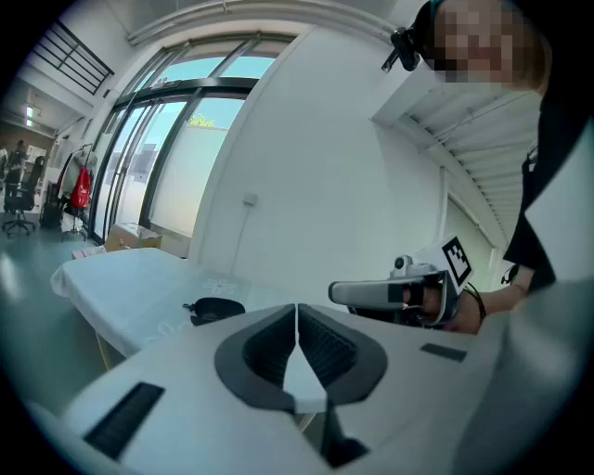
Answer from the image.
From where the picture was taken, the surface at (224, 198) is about 97.2 centimetres away.
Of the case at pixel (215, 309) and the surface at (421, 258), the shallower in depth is the surface at (421, 258).
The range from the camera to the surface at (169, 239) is 137.5 centimetres.
